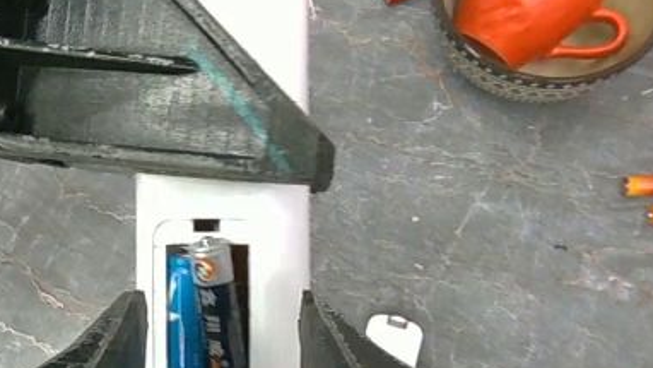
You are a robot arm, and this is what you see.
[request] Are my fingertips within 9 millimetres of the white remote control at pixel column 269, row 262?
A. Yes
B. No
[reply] B. No
